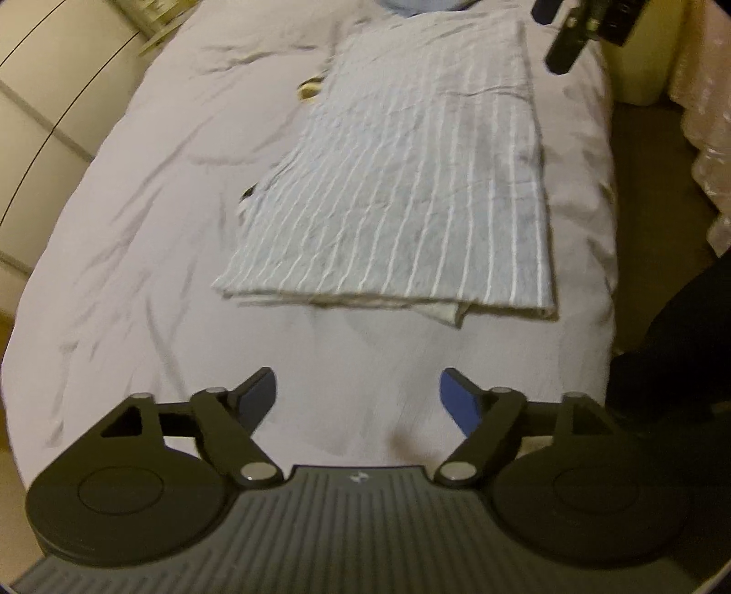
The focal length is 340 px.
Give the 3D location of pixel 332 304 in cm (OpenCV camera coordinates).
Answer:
(-2.5, 0.7, 29.3)

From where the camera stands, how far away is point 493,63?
310mm

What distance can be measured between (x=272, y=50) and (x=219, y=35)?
253 mm

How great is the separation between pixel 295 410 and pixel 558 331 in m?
0.216

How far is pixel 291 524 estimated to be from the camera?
0.049 meters

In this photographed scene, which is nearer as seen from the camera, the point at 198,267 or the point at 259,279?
the point at 259,279

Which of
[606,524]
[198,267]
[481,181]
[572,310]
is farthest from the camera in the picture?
[198,267]

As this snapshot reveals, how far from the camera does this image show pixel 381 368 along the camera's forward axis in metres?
0.254

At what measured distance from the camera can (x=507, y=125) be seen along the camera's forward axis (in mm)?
275

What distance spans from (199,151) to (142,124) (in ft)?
1.418

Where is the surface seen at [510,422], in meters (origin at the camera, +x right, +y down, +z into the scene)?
(0.039, 0.033, 0.079)

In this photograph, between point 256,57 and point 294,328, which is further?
point 256,57

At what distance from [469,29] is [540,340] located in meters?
0.448

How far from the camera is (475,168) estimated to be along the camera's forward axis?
27.2cm

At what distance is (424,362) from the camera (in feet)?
0.791

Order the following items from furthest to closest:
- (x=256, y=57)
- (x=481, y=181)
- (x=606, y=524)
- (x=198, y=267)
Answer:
(x=256, y=57)
(x=198, y=267)
(x=481, y=181)
(x=606, y=524)

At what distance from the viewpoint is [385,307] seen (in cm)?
27.0

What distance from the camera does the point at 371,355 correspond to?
0.262 meters

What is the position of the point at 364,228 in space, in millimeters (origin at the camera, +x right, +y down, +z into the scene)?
(2, -60, 294)

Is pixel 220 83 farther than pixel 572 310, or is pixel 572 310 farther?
pixel 220 83

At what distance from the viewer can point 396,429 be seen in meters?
0.230

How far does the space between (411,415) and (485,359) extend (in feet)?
0.212

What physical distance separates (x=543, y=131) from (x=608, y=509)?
32.8 cm
